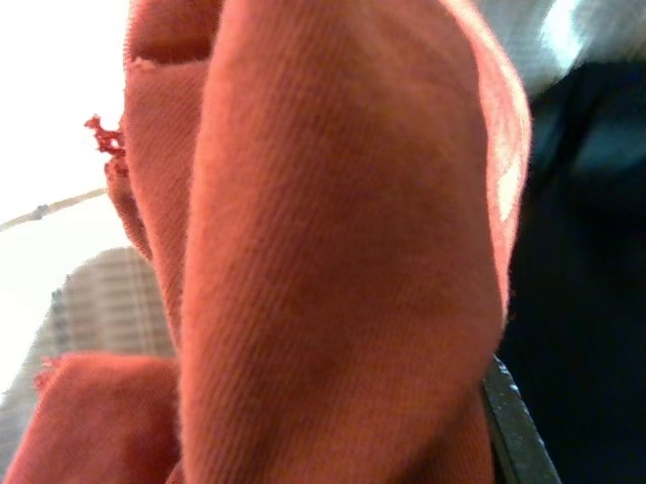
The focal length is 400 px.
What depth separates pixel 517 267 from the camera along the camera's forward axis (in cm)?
17.1

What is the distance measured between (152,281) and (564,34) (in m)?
0.238

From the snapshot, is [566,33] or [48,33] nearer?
[48,33]

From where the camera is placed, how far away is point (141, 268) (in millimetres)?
141

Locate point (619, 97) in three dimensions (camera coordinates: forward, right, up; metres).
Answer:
(0.167, 0.129, 0.064)

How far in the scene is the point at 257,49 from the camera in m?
0.041

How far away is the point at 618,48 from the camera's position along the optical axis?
0.723 feet

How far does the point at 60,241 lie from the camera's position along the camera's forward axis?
0.132 metres

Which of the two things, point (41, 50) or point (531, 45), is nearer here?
point (41, 50)

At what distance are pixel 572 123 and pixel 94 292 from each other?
207 mm

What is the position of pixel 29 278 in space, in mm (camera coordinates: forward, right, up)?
(129, -95, -11)

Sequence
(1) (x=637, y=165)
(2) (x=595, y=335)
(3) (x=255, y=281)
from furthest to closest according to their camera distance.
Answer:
(1) (x=637, y=165) > (2) (x=595, y=335) > (3) (x=255, y=281)

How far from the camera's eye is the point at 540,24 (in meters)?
0.200

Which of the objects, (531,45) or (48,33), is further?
(531,45)

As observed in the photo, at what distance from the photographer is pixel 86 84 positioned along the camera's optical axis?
135 mm

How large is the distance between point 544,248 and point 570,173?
3.4 centimetres

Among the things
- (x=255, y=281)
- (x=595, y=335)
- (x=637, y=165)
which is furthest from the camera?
(x=637, y=165)

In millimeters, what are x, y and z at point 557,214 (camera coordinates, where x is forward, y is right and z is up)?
(169, 103, 14)

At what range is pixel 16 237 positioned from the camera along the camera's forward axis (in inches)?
5.03

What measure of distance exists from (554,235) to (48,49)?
204mm

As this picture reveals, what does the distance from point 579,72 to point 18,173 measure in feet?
0.753

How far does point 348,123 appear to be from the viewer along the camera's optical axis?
0.042 metres

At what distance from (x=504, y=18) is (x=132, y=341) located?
22.0 cm
